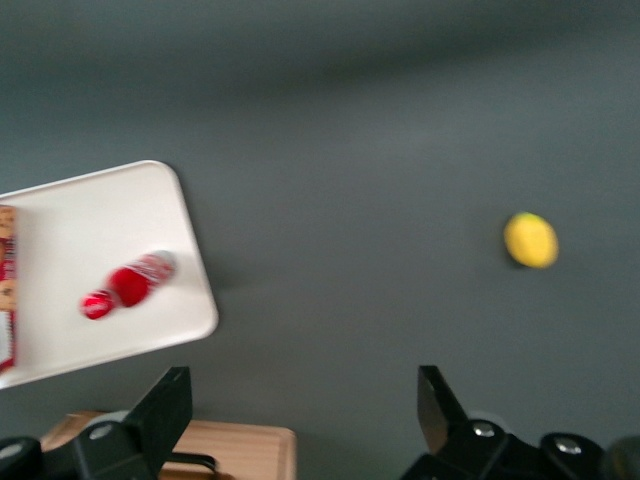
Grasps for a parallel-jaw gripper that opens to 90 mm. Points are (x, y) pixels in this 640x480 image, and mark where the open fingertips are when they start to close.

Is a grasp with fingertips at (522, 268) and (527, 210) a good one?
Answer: Yes

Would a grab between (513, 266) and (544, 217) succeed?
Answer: Yes

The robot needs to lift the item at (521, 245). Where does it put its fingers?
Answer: [[523, 268], [527, 210]]

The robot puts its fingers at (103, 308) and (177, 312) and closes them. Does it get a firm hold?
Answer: No

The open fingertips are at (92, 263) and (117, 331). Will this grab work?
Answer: Yes

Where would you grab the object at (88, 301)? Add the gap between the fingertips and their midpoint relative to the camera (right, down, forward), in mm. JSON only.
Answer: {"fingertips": [[77, 297], [153, 298]], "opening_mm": 82, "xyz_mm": [-234, 64, 429]}

